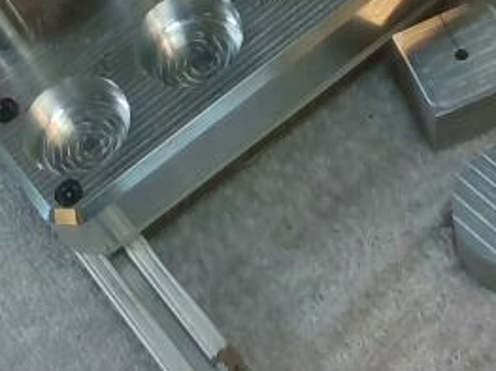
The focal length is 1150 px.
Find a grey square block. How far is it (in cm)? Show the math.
Location: (466, 76)
Edges: (439, 16), (489, 128)
Apparent size = sqrt((489 - 439)^2 + (128 - 16)^2) = 123 px
True size: about 4.6 cm
Distance from the camera = focal length * true size / apparent size = 1150 * 4.6 / 123 = 43.0 cm
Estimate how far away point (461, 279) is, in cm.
41.8
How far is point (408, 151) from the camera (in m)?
0.445
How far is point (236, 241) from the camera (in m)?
0.445
